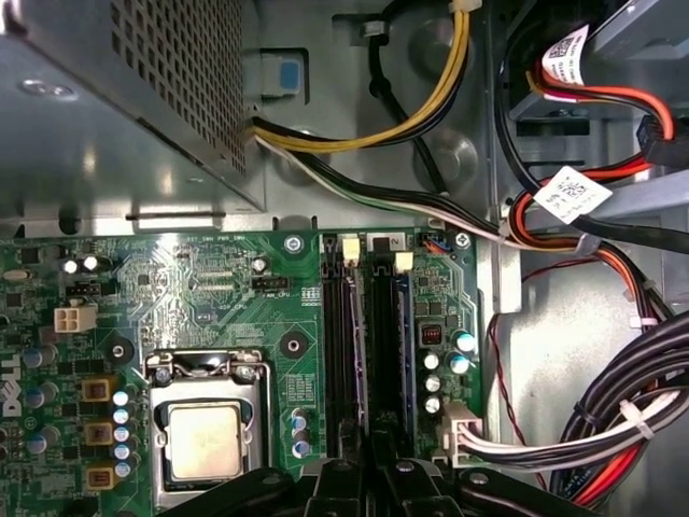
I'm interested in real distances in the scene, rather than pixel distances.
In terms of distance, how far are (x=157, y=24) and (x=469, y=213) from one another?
13.3 centimetres

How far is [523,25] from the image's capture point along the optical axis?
170 mm

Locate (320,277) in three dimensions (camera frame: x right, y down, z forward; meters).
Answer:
(-0.010, 0.006, 0.183)

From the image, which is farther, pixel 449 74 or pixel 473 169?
pixel 473 169

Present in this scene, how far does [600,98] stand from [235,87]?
112 mm

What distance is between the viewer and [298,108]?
19.5cm

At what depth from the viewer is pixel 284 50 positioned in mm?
195

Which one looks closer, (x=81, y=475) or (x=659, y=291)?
(x=659, y=291)

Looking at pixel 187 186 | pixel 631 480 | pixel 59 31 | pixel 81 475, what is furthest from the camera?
pixel 631 480

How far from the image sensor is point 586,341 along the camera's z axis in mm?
203

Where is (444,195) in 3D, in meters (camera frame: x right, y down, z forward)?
(0.045, -0.030, 0.189)

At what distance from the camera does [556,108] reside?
178mm

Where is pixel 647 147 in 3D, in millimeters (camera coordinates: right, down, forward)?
(82, -32, 114)

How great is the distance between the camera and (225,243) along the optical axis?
18.4 cm

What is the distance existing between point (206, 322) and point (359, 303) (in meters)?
0.067

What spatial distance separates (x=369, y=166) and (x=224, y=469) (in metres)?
0.145

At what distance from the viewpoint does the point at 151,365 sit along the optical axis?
179 millimetres

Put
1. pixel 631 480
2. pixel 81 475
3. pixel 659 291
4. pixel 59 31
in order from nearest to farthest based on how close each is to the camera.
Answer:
pixel 59 31 → pixel 659 291 → pixel 81 475 → pixel 631 480

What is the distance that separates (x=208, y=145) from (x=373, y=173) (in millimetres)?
100

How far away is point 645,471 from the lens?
20.5 centimetres

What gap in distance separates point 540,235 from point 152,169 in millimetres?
140

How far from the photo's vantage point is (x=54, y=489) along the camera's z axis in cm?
18.1

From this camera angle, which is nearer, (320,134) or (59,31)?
(59,31)
